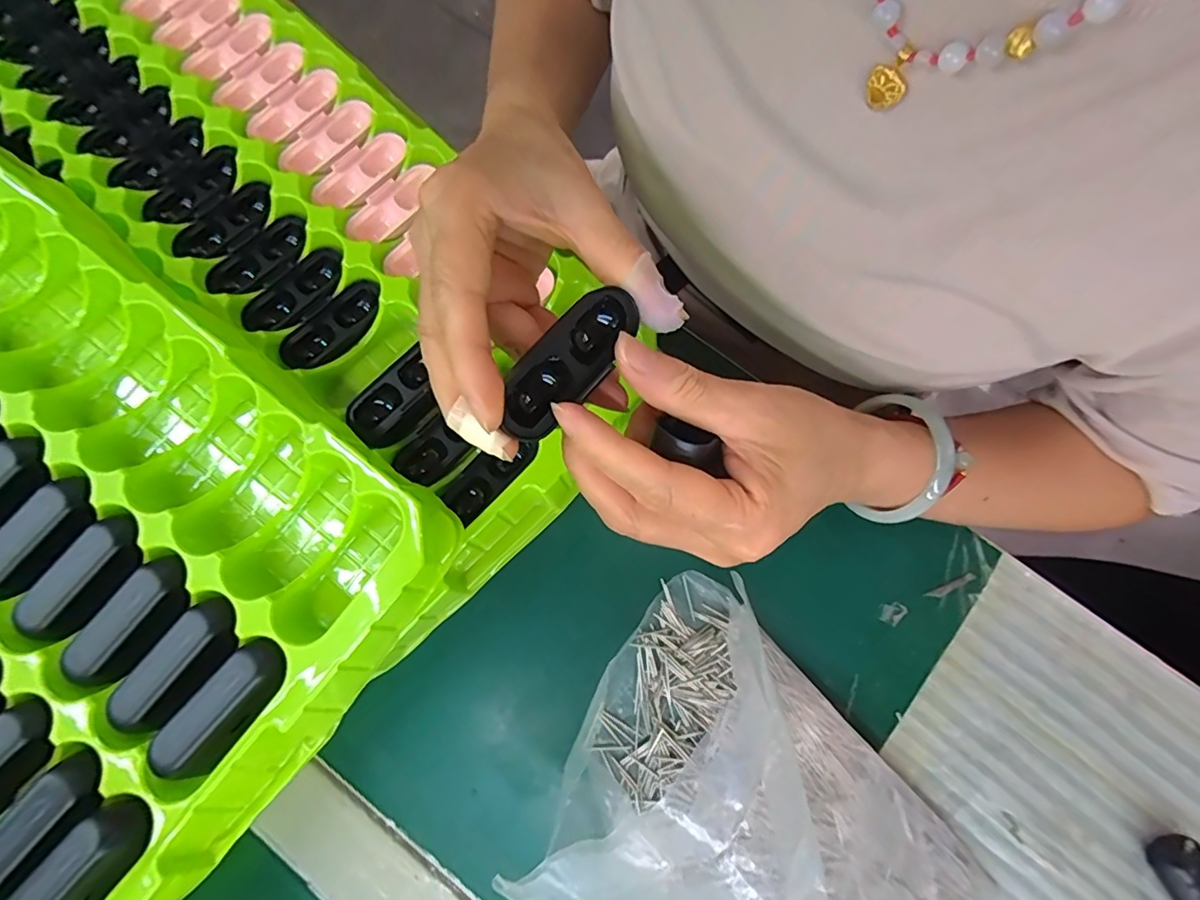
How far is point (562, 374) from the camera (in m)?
0.183
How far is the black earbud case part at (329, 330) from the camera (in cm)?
30.6
